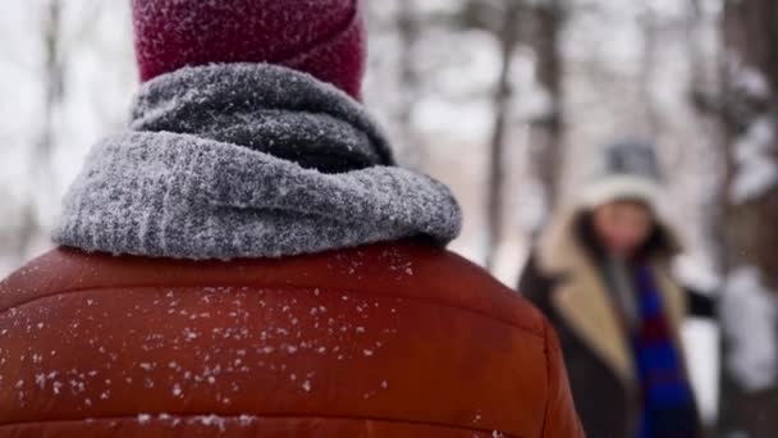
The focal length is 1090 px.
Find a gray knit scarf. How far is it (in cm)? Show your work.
Location: (246, 172)
Opposite edges: (81, 172), (445, 187)
Apparent size = √((445 − 81)² + (187 − 172)²) = 364 px
Actual size ≈ 31.0 cm
Distance from the camera = focal length × actual size ÷ apparent size = 1090 × 31.0 ÷ 364 = 92.8 cm
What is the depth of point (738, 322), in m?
1.270
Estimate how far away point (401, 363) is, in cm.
91.7
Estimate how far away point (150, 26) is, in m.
0.940
